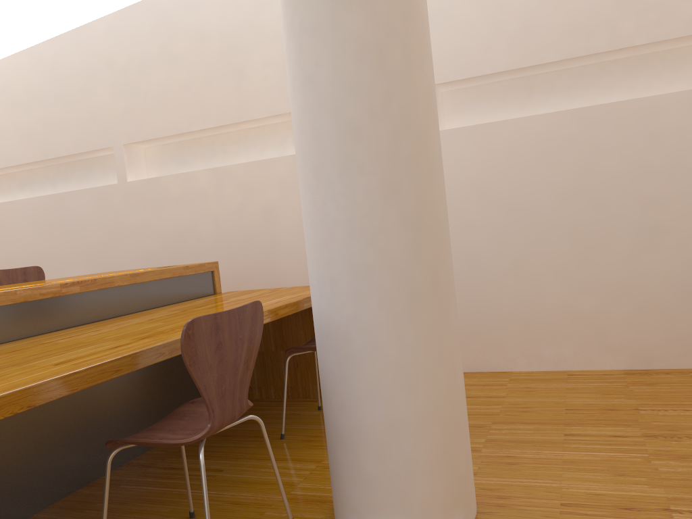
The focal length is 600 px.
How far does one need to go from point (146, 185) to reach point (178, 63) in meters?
0.85

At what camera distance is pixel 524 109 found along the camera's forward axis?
135 inches

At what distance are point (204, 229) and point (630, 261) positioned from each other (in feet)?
8.46

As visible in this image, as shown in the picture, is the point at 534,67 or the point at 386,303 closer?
the point at 386,303

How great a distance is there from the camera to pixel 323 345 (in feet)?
5.57

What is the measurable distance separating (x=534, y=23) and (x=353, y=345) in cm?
235

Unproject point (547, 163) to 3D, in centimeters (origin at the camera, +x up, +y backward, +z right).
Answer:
(51, -319, 107)

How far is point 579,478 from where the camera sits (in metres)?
1.91

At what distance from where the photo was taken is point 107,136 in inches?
166

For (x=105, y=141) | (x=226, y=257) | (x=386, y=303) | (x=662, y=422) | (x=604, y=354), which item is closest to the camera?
(x=386, y=303)

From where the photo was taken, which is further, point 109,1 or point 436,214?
point 109,1

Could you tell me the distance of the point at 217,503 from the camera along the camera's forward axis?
2017 mm

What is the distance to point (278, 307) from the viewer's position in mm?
2335

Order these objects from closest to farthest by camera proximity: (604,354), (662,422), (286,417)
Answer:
(662,422) → (286,417) → (604,354)

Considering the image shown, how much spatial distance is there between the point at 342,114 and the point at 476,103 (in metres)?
2.15

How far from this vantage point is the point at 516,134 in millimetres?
3234

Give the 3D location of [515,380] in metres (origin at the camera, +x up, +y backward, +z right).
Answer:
(-0.63, -3.15, 0.89)

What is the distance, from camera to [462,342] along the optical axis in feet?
11.2

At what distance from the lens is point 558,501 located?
1.78 meters

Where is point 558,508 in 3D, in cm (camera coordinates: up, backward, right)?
(-72, -173, 61)

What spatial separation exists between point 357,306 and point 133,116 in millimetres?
3138

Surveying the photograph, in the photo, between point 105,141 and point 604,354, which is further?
point 105,141

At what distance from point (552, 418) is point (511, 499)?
0.77 metres
